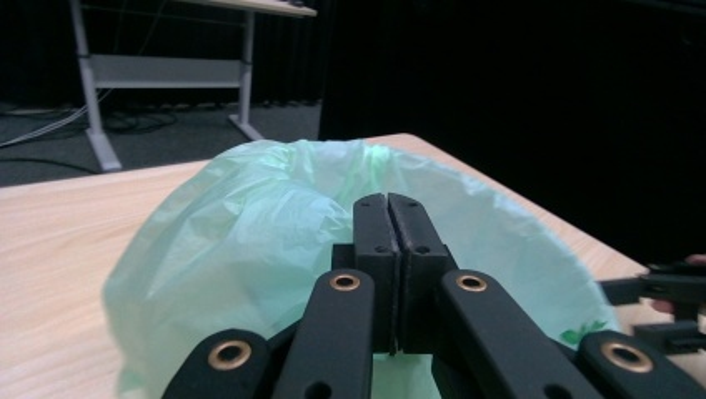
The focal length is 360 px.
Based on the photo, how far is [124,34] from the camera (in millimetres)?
1846

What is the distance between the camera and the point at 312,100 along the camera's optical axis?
2.796m

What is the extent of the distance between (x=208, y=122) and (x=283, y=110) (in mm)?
593

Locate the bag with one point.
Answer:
(250, 250)

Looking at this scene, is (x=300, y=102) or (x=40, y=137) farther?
(x=300, y=102)

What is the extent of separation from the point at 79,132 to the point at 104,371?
196.0 cm

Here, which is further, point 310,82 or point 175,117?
point 310,82

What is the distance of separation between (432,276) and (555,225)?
0.542m

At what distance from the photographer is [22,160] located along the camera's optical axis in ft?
4.841

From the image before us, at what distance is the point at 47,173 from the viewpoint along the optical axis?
1.439m

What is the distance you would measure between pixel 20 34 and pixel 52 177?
799 mm

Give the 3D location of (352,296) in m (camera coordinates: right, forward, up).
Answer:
(0.000, 0.067, -0.018)

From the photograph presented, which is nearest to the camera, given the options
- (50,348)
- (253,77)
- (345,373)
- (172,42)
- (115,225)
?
(345,373)

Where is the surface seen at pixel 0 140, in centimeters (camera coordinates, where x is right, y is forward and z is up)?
(-152.0, 155.2, 25.7)

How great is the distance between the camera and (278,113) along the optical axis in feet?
8.339

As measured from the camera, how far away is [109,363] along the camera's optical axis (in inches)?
9.53

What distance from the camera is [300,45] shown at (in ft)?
8.216

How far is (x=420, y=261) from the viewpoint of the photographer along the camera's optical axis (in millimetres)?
80
